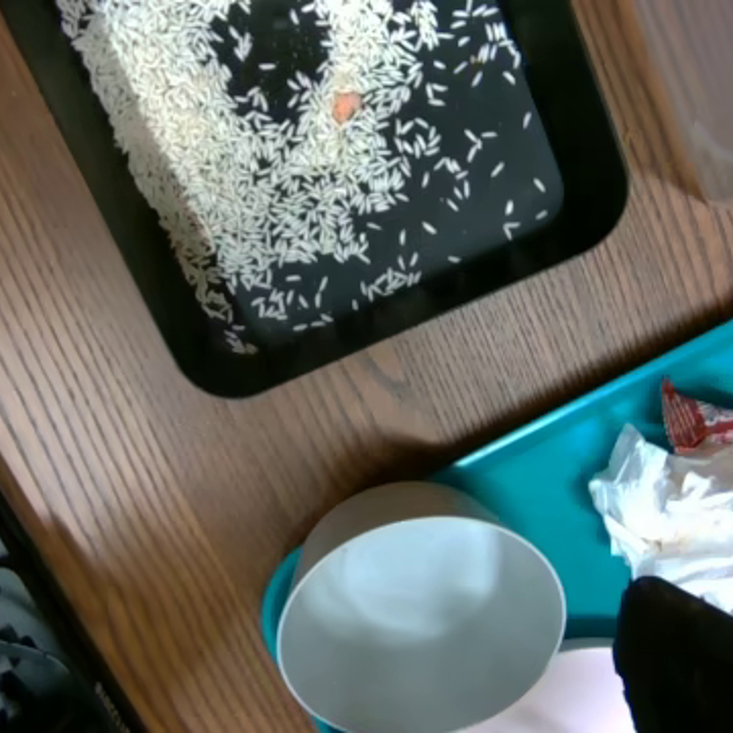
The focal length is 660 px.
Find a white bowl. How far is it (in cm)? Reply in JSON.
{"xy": [422, 617], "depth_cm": 32.5}
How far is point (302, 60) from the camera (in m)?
0.273
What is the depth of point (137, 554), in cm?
33.4
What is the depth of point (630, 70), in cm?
27.2
